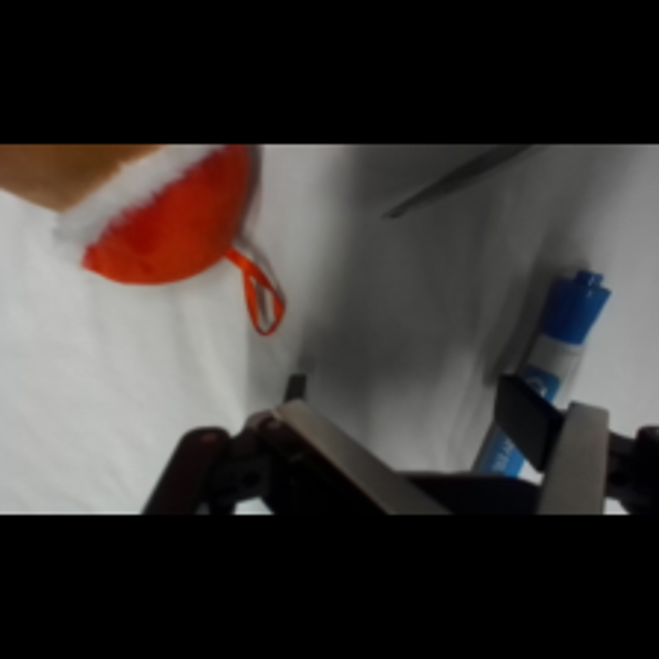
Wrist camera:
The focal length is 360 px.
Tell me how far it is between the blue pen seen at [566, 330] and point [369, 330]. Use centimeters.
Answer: Estimated: 8.4 centimeters.
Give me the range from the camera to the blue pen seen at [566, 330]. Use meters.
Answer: I'd estimate 0.151 meters.
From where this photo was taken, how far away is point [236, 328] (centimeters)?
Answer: I'd estimate 17.0 centimeters.
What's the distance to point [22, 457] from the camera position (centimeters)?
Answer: Roughly 20.5 centimeters.
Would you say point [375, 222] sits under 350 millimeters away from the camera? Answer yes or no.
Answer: Yes.
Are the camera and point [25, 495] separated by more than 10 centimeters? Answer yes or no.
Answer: Yes.
